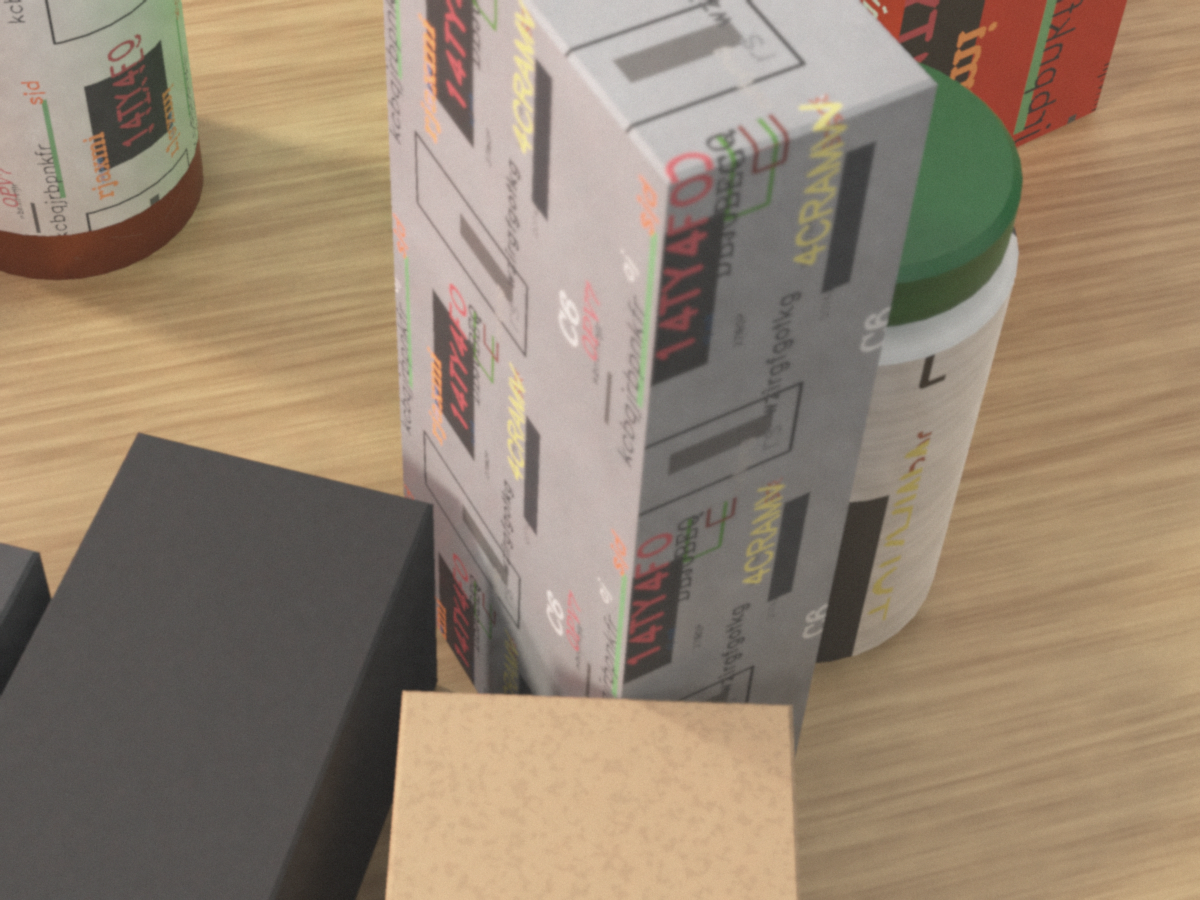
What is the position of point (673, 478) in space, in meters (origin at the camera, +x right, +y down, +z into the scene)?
(0.011, 0.004, 0.338)

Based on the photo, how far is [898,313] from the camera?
1.262 feet

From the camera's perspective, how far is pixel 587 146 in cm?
30.5

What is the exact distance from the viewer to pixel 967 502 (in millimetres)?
499

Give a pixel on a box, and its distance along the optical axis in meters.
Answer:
[643,326], 0.311 meters

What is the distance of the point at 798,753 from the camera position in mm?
457

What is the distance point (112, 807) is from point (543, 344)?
10.6 centimetres

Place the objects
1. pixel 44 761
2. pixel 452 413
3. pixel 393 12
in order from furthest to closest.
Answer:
pixel 452 413, pixel 44 761, pixel 393 12

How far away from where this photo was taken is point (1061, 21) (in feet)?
1.771

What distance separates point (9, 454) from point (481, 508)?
0.137 meters

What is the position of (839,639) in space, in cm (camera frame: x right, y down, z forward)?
(4.8, 3.8, 45.8)

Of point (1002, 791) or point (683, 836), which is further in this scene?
point (1002, 791)

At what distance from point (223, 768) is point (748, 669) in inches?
3.60

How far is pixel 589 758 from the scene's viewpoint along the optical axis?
0.371 m

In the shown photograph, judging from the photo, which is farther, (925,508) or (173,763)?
(925,508)

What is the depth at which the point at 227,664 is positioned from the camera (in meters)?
0.392

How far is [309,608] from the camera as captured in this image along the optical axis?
400 mm

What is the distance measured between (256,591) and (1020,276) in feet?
0.734
